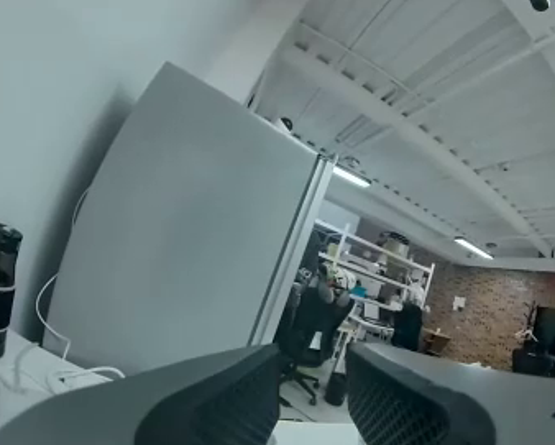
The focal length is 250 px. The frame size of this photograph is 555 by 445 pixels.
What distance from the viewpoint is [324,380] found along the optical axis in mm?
2605

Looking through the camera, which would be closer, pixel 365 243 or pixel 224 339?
pixel 224 339

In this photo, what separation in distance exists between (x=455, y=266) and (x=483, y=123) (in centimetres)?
433.0

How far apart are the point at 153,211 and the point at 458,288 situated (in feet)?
20.49

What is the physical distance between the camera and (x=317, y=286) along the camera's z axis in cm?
212.2

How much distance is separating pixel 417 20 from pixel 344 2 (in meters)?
0.56

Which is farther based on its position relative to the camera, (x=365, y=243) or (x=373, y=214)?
(x=373, y=214)

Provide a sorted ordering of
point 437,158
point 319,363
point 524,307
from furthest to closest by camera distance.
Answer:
1. point 524,307
2. point 437,158
3. point 319,363

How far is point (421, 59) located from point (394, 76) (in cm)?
30.8

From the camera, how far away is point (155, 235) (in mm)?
570

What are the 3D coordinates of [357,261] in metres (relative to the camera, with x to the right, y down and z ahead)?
(1.347, 0.685, 4.068)

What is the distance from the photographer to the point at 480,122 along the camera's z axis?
1.81m

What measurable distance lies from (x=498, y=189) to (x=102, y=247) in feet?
13.05

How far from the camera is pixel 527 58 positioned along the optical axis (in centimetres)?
100.8

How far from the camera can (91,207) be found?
0.51 m

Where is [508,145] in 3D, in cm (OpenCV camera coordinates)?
(234.3, -80.9, 183.5)

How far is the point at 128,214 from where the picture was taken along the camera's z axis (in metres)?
0.55

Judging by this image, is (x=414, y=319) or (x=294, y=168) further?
(x=414, y=319)

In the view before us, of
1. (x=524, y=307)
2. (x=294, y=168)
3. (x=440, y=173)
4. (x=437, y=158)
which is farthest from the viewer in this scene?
(x=524, y=307)

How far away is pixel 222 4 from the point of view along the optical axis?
2.884 ft

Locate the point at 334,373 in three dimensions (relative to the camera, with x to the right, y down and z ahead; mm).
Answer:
(543, 1580, 2312)

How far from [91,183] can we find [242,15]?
1218 mm

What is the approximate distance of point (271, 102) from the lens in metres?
3.12
